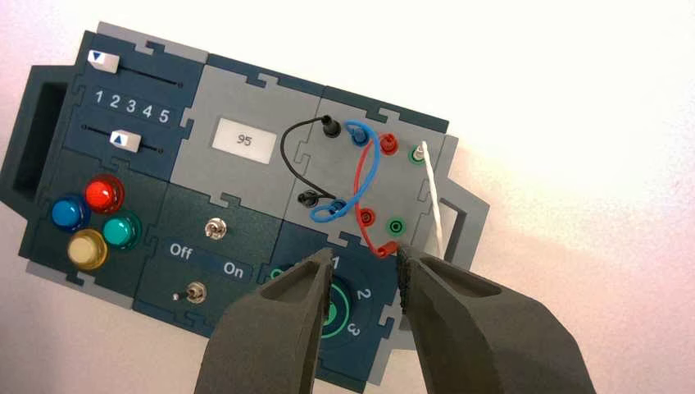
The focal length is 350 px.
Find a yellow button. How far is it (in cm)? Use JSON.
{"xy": [88, 250], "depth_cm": 28.1}
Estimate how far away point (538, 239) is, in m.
0.271
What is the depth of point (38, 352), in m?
0.299
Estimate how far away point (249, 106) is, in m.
0.279
